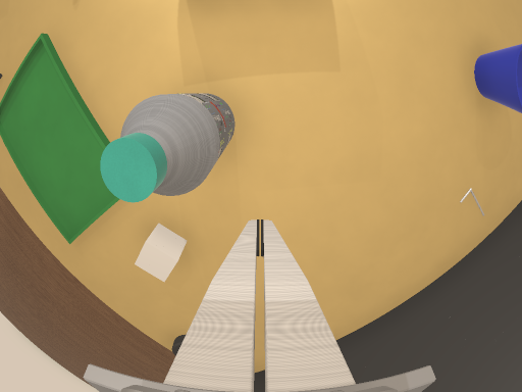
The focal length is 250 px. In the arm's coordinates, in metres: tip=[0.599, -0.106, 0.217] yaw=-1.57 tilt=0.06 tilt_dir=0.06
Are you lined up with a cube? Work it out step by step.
Cube: at (160, 252)
Going straight down, the gripper lands at: (261, 161)
Error right in the image ≈ -0.110 m
Error up in the image ≈ -0.089 m
Image right, in the arm's axes = (cos(yaw), sin(yaw)) = (cos(-1.57), sin(-1.57)) = (0.001, -1.000)
Image up, in the arm's axes = (-sin(yaw), cos(yaw)) = (1.000, 0.001)
Move = error right × image right + error up × image up = -0.110 × (0.001, -1.000) + (-0.089) × (1.000, 0.001) = (-0.089, 0.110) m
Target = tip + move = (0.599, -0.106) + (-0.089, 0.110) = (0.510, 0.004) m
Distance to move = √((-0.089)² + 0.110²) = 0.141 m
Lined up (within 0.02 m)? 0.141 ≥ 0.02, so no
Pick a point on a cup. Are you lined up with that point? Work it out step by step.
Cup: at (501, 77)
Going straight down, the gripper lands at: (261, 161)
Error right in the image ≈ 0.261 m
Error up in the image ≈ 0.126 m
Image right, in the arm's axes = (cos(yaw), sin(yaw)) = (cos(-1.57), sin(-1.57)) = (0.001, -1.000)
Image up, in the arm's axes = (-sin(yaw), cos(yaw)) = (1.000, 0.001)
Move = error right × image right + error up × image up = 0.261 × (0.001, -1.000) + 0.126 × (1.000, 0.001) = (0.126, -0.261) m
Target = tip + move = (0.599, -0.106) + (0.126, -0.261) = (0.725, -0.367) m
Distance to move = √(0.126² + (-0.261)²) = 0.290 m
Lined up (within 0.02 m)? 0.290 ≥ 0.02, so no
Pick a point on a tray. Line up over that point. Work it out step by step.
Tray: at (55, 141)
Going straight down, the gripper lands at: (261, 161)
Error right in the image ≈ -0.266 m
Error up in the image ≈ 0.039 m
Image right, in the arm's axes = (cos(yaw), sin(yaw)) = (cos(-1.57), sin(-1.57)) = (0.001, -1.000)
Image up, in the arm's axes = (-sin(yaw), cos(yaw)) = (1.000, 0.001)
Move = error right × image right + error up × image up = -0.266 × (0.001, -1.000) + 0.039 × (1.000, 0.001) = (0.039, 0.266) m
Target = tip + move = (0.599, -0.106) + (0.039, 0.266) = (0.638, 0.160) m
Distance to move = √(0.039² + 0.266²) = 0.269 m
Lined up before moving (within 0.02 m)? 0.269 ≥ 0.02, so no
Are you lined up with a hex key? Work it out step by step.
Hex key: at (465, 196)
Going straight down, the gripper lands at: (261, 161)
Error right in the image ≈ 0.289 m
Error up in the image ≈ -0.037 m
Image right, in the arm's axes = (cos(yaw), sin(yaw)) = (cos(-1.57), sin(-1.57)) = (0.001, -1.000)
Image up, in the arm's axes = (-sin(yaw), cos(yaw)) = (1.000, 0.001)
Move = error right × image right + error up × image up = 0.289 × (0.001, -1.000) + (-0.037) × (1.000, 0.001) = (-0.037, -0.289) m
Target = tip + move = (0.599, -0.106) + (-0.037, -0.289) = (0.562, -0.395) m
Distance to move = √((-0.037)² + (-0.289)²) = 0.291 m
Lined up (within 0.02 m)? 0.291 ≥ 0.02, so no
